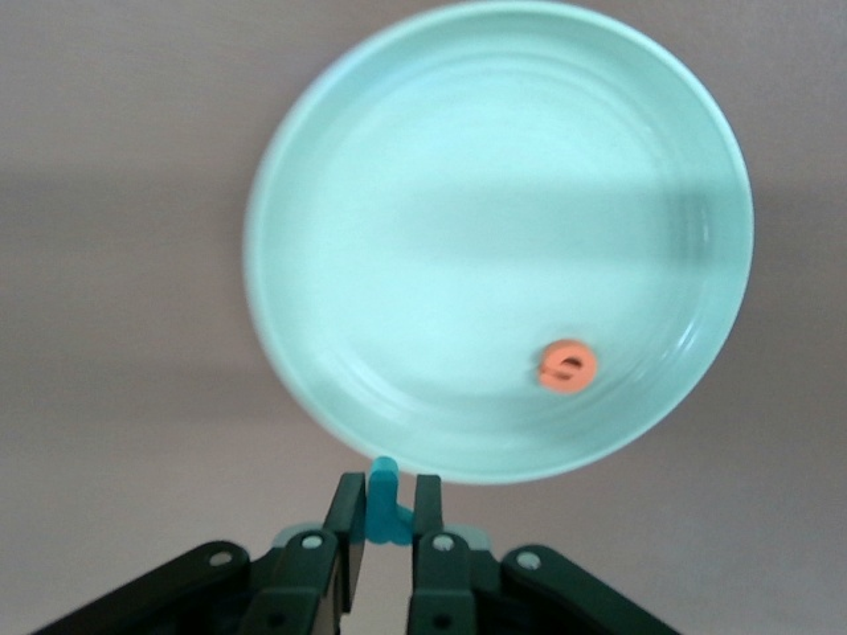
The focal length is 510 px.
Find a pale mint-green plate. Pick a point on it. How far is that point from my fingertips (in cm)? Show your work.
Where the fingertips would meet: at (393, 505), depth ≈ 16.4 cm
Pale mint-green plate: at (507, 179), depth ≈ 21.1 cm
Ahead = object depth - fingertip depth = 21.1 - 16.4 = 4.7 cm
Right of the fingertips ≈ 4.4 cm
Down from the fingertips ≈ -11.8 cm
Total distance = √(ahead² + right² + down²) = √(4.7² + 4.4² + (-11.8)²) = 13.4 cm
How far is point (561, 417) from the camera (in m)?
0.249
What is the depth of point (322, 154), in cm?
19.9
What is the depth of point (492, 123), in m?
0.202
